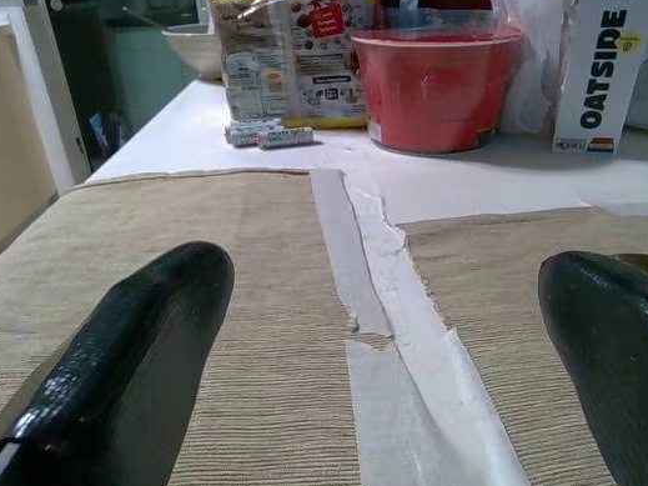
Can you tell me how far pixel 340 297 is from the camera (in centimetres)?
22.2

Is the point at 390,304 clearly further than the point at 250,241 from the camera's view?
No

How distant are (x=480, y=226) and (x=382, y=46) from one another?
16.2cm

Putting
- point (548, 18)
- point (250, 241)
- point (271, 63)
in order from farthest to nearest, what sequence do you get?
point (271, 63) > point (548, 18) > point (250, 241)

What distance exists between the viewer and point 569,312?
88 millimetres

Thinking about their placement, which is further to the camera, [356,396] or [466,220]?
[466,220]

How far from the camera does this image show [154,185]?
35.3 cm

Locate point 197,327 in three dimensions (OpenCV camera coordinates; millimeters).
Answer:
(-21, 14, 87)

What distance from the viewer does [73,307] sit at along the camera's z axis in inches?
8.80

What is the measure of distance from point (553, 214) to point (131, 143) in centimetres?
35.4

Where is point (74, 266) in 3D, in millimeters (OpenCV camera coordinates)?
(-124, 12, 256)

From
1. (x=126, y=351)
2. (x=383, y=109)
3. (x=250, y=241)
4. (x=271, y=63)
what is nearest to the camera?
(x=126, y=351)

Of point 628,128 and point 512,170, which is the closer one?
point 512,170

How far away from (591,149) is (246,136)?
10.74 inches

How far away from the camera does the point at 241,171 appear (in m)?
0.365

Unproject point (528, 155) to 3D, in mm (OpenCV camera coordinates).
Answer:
(155, -66, 370)

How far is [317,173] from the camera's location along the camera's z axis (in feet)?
1.180

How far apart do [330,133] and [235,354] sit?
0.298 m

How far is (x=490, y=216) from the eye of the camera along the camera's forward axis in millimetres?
284

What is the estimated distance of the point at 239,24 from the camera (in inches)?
17.06

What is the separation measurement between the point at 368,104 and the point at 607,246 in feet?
0.722

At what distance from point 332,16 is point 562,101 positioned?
0.645ft

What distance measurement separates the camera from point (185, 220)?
0.299 metres
